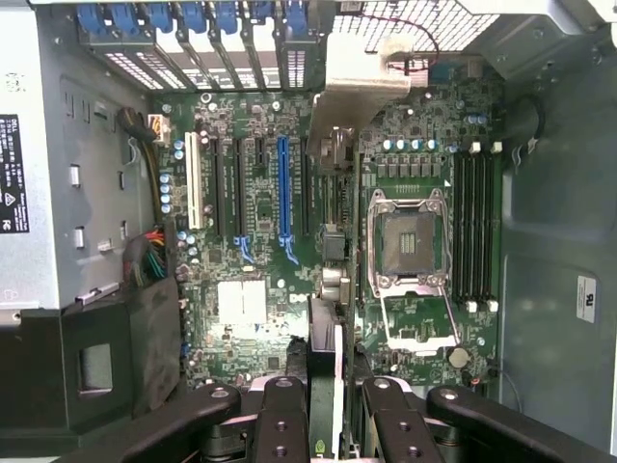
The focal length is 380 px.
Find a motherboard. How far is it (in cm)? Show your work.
Position in the image: (266, 226)
Edges: (177, 243), (499, 223)
Apparent size = sqrt((499 - 177)**2 + (243 - 223)**2) = 323 px
Physical size ~ 30.4 cm
Depth = focal length * physical size / apparent size = 380 * 30.4 / 323 = 35.8 cm
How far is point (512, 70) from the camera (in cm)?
29.0
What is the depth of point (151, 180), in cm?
34.8
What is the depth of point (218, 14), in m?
0.224
